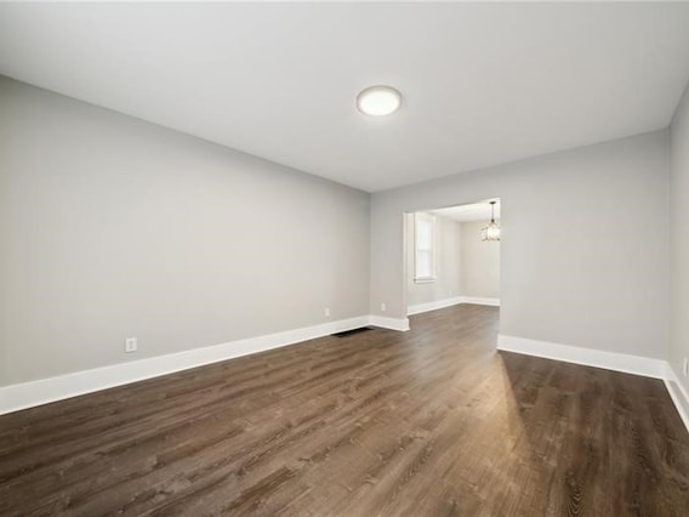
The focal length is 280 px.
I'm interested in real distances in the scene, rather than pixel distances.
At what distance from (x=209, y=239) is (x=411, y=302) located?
4469mm

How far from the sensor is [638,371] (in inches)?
103

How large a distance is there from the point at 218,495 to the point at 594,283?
3.77m

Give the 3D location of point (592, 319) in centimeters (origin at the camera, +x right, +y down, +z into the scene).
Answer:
(272, 67, 290)

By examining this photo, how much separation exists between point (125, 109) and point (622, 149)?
4.88 meters

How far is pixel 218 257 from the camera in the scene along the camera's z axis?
332 centimetres

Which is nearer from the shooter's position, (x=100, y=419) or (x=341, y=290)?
(x=100, y=419)

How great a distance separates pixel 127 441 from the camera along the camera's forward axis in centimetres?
183

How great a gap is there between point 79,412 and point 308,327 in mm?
2482

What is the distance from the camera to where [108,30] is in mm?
1748

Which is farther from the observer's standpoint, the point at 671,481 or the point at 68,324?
the point at 68,324

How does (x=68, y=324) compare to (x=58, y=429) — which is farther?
(x=68, y=324)

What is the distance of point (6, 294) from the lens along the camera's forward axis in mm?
2210

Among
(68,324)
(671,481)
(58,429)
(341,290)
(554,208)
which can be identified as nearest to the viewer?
(671,481)

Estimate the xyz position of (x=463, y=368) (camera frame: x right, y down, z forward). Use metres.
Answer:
(1.29, 1.17, 2.92)

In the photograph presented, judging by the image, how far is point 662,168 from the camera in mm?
2560

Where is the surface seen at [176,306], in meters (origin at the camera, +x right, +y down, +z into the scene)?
(-1.71, 0.49, 3.00)

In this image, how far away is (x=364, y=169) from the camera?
4.00 metres

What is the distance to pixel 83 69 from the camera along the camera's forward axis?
6.94 feet

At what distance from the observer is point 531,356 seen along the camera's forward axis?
3.24 m

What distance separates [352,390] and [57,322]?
8.02 ft

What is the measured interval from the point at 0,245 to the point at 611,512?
3967 mm

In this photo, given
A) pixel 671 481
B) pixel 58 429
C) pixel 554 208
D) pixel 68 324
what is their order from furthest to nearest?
1. pixel 554 208
2. pixel 68 324
3. pixel 58 429
4. pixel 671 481
